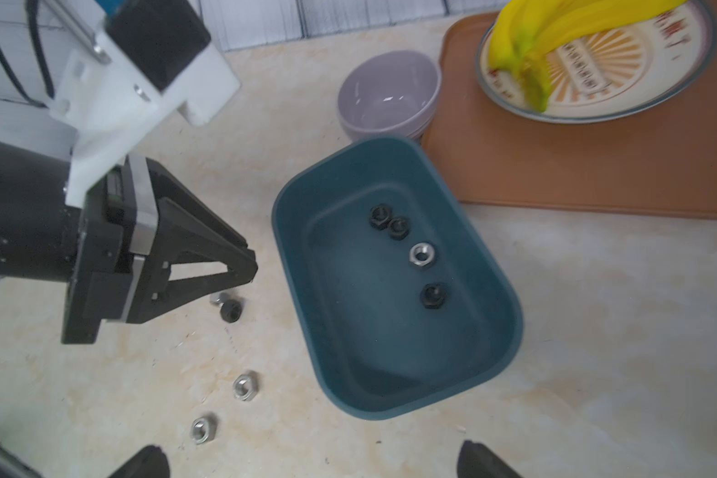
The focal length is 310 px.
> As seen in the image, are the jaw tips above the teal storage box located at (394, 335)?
no
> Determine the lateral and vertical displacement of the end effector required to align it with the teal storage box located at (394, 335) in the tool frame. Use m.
right: 0.076, down: 0.094
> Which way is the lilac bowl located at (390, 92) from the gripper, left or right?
right
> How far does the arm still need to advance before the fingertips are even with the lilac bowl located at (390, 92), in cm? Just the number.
37.6
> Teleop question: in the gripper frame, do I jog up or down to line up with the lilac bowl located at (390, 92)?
up
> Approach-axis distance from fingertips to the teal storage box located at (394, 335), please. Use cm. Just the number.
18.0
